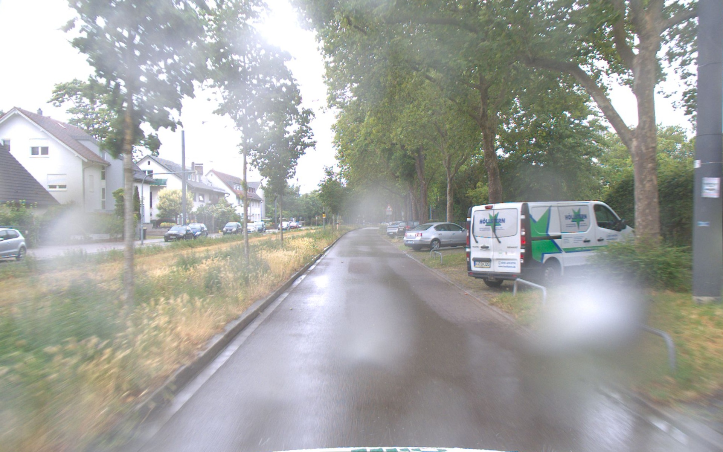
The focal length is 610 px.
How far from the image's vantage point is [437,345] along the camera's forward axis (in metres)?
7.80

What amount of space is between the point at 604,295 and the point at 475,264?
12.9ft

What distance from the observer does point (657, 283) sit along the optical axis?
11.6 meters

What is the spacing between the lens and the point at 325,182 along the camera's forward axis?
213 feet

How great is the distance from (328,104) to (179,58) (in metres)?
19.6

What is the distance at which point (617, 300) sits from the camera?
1037cm

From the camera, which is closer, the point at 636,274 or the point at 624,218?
the point at 636,274

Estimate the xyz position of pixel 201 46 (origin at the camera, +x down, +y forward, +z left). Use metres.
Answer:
(-1.87, 6.78, 1.85)

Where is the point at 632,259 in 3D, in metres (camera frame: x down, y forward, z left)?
(0.69, 11.79, -5.14)

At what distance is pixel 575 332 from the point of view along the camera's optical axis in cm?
794

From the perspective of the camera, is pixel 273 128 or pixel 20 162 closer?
pixel 273 128

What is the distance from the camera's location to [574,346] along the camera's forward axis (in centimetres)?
756

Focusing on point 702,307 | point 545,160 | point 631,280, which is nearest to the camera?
point 702,307

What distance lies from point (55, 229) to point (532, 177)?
105 feet

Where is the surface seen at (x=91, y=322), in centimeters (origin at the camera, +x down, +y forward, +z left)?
(87, 553, 251)

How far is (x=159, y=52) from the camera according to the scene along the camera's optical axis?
7.75m

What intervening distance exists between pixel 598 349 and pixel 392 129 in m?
27.9

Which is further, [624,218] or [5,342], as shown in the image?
[624,218]

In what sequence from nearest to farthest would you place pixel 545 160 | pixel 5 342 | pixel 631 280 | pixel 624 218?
pixel 5 342 < pixel 631 280 < pixel 624 218 < pixel 545 160

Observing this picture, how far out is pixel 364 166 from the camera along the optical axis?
61492mm

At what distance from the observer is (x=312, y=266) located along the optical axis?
20.8 metres

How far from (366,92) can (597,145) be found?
14327 mm

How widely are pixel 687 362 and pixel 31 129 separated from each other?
2359 inches
